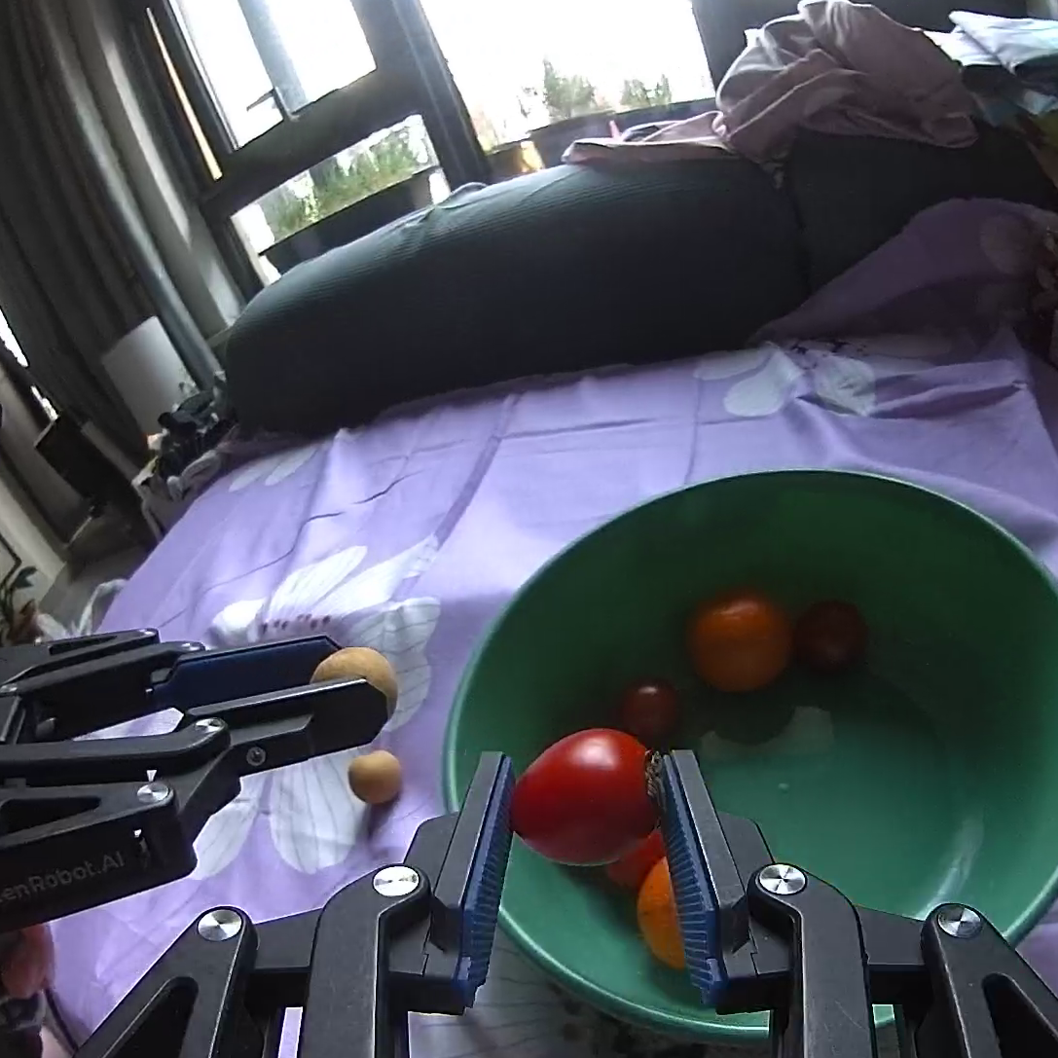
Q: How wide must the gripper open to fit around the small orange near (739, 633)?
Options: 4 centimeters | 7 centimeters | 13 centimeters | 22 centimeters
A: 4 centimeters
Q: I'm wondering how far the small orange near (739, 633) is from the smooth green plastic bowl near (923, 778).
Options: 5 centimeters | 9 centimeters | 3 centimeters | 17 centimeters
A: 9 centimeters
